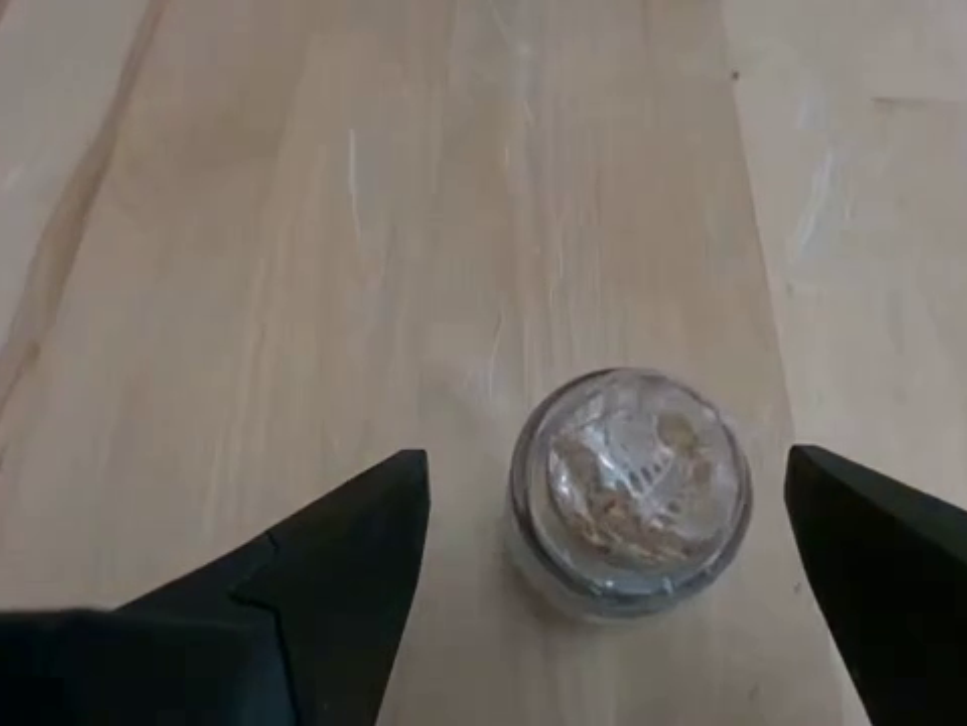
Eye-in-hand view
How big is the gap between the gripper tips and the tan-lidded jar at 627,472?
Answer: 1 cm
